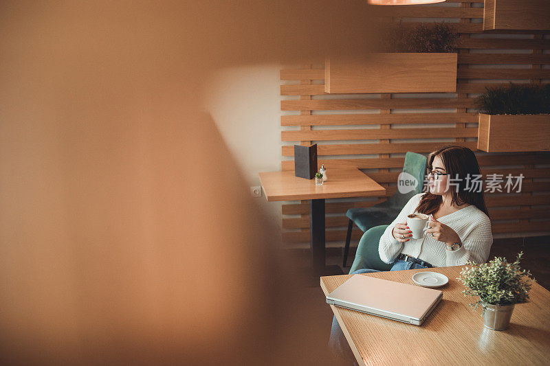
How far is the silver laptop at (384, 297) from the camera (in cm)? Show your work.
Edges: (335, 288), (433, 309)
Physical size ≈ 32.4 cm
Apparent size = √((433 − 335)² + (309 − 288)²) = 100 px
Focal length ≈ 440 px
Depth = focal length × physical size ÷ apparent size = 440 × 32.4 ÷ 100 = 142.6 cm
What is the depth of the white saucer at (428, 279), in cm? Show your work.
Edges: (412, 278), (448, 281)
Physical size ≈ 13.6 cm
Apparent size = √((448 − 412)² + (281 − 278)²) = 36 px
Depth = focal length × physical size ÷ apparent size = 440 × 13.6 ÷ 36 = 166.2 cm
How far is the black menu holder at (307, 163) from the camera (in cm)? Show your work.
Edges: (305, 145), (305, 179)
Physical size ≈ 28.0 cm
Apparent size = 179 − 145 = 34 px
Depth = focal length × physical size ÷ apparent size = 440 × 28.0 ÷ 34 = 362.4 cm
